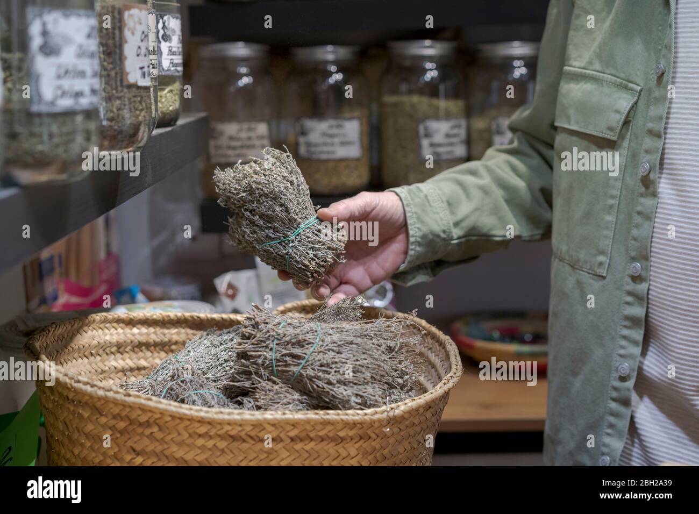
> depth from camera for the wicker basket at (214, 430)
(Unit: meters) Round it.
~0.91m.
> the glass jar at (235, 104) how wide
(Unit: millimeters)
~127mm.
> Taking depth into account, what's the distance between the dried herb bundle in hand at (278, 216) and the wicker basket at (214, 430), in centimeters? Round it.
~28cm.
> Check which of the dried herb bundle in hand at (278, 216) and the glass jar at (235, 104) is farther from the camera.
The glass jar.
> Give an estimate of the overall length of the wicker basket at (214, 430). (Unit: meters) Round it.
~0.38m.
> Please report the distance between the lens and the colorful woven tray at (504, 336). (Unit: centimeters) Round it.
~186cm.
